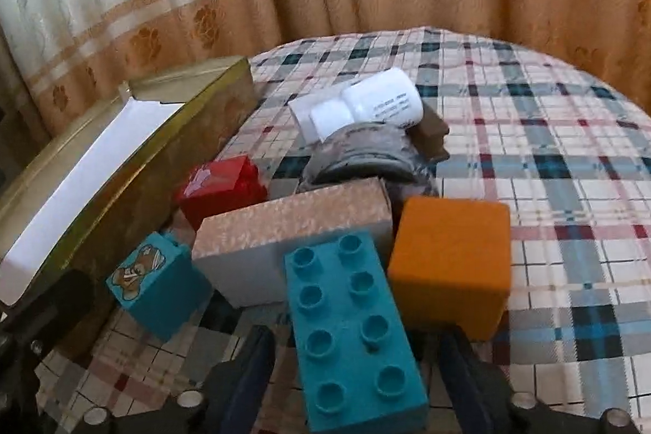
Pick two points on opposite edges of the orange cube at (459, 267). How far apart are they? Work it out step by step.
True size ≈ 3.9 cm
Edge pixels: (390, 260), (510, 273)
Size in the image = √((510 − 390)² + (273 − 260)²) = 121 px
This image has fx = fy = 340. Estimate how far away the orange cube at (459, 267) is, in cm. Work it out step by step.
Depth = focal length × true size ÷ size in the image = 340 × 3.9 ÷ 121 = 11.0 cm
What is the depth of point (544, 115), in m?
0.212
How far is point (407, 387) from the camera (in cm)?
7.9
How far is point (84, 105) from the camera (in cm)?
65.1
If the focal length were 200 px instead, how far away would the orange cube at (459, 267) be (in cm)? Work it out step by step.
Depth = focal length × true size ÷ size in the image = 200 × 3.9 ÷ 121 = 6.4 cm
